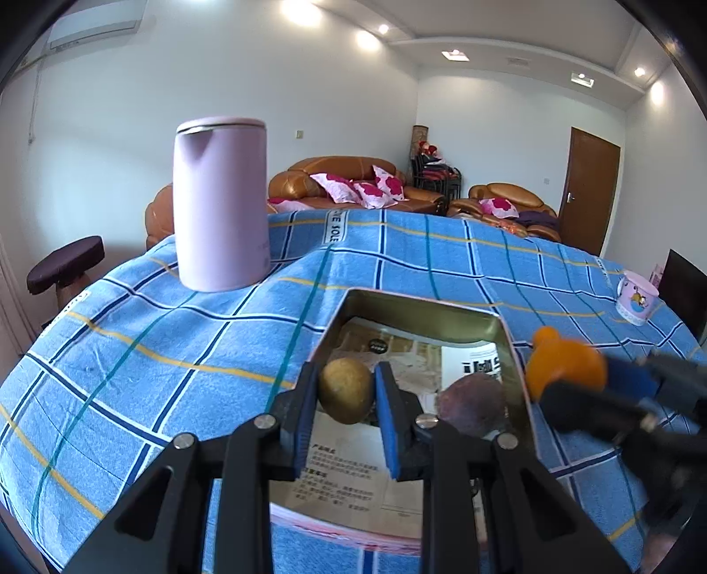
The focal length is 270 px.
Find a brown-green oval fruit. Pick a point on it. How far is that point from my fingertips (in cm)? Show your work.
Where the fingertips would meet: at (345, 372), depth ≈ 13.1 cm
Brown-green oval fruit: at (344, 379), depth ≈ 10.9 cm
Ahead = object depth − fingertip depth = 10.9 − 13.1 = -2.2 cm
Right of the fingertips ≈ 0.0 cm
Down from the fingertips ≈ -0.3 cm
Distance = √(ahead² + right² + down²) = √((-2.2)² + 0.0² + (-0.3)²) = 2.2 cm
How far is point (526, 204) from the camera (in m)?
2.94
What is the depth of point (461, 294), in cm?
34.5
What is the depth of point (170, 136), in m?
1.44
